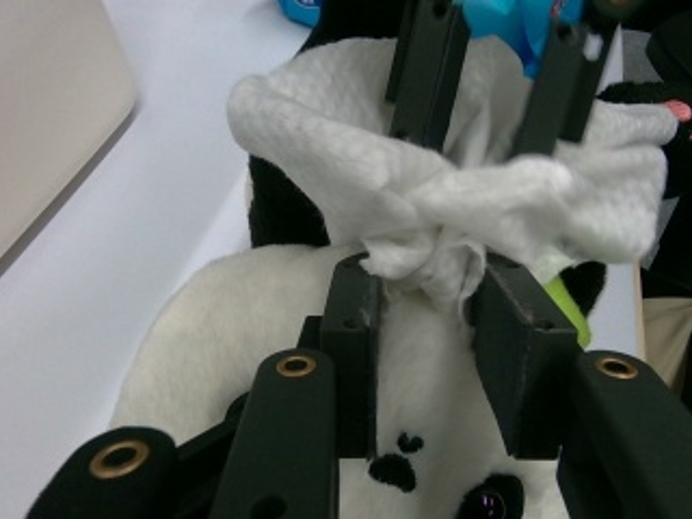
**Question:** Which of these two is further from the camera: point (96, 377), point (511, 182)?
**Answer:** Point (96, 377)

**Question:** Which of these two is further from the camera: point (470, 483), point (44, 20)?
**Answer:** Point (44, 20)

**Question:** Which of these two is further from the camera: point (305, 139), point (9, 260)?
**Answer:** Point (9, 260)

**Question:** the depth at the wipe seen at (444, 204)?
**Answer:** 0.100 metres

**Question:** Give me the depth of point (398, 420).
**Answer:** 0.084 metres

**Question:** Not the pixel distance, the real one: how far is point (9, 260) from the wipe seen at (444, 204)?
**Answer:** 0.248 metres

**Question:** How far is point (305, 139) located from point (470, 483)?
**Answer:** 0.073 metres

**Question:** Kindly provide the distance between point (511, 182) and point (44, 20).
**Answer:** 0.238 metres

